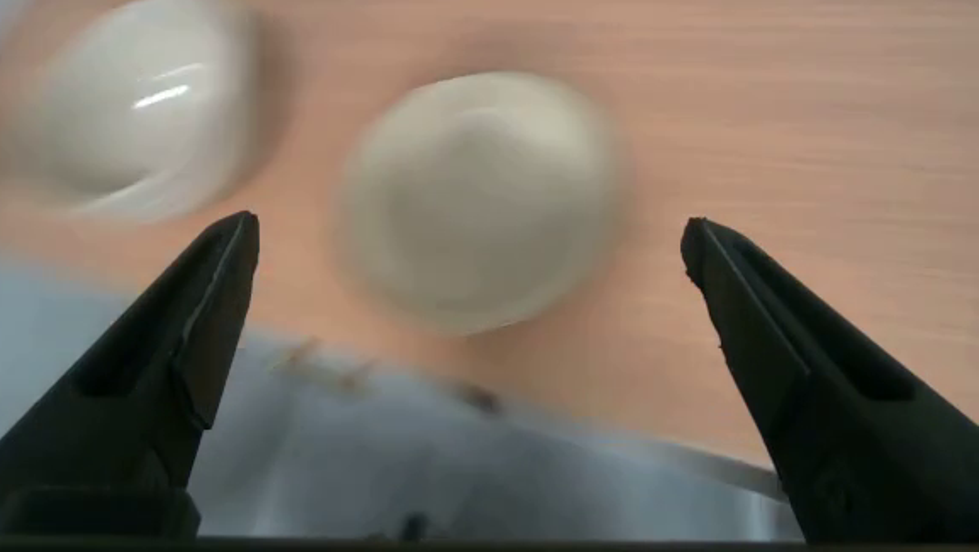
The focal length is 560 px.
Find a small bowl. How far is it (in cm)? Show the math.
Pixel: (136, 124)
Edge pixels: (27, 106), (253, 106)
Span in the image = 253 − 27 = 226 px
Actual span ≈ 14.7 cm
Depth = focal length × actual span / span in the image = 560 × 14.7 / 226 = 36.4 cm
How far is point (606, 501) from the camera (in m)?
0.931
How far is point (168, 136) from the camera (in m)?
0.389
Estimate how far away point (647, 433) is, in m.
0.243
